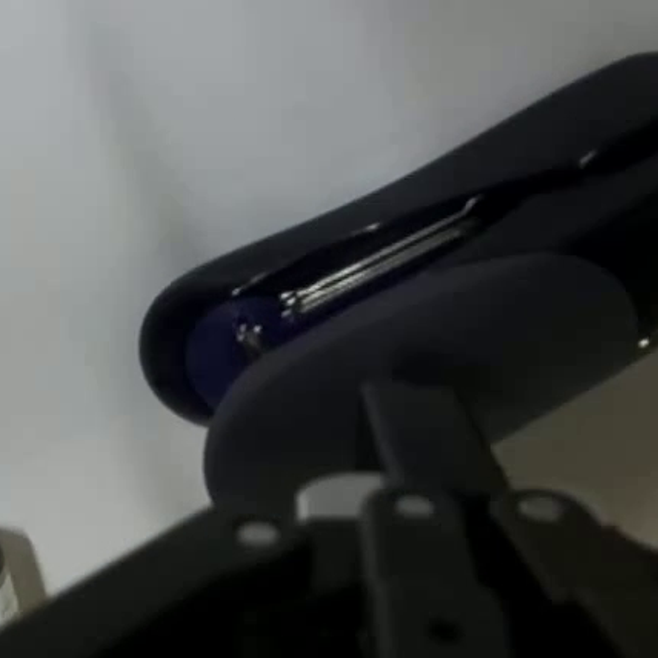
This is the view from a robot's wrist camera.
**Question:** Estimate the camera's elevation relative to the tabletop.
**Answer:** Approx. 22.5 cm

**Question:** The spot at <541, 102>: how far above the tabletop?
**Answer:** Approx. 0.0 cm

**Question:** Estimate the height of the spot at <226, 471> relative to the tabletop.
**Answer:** Approx. 5.7 cm

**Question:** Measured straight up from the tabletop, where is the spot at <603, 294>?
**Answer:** Approx. 5.8 cm

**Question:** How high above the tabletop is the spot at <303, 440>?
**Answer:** Approx. 5.8 cm

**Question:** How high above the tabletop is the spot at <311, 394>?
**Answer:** Approx. 5.5 cm

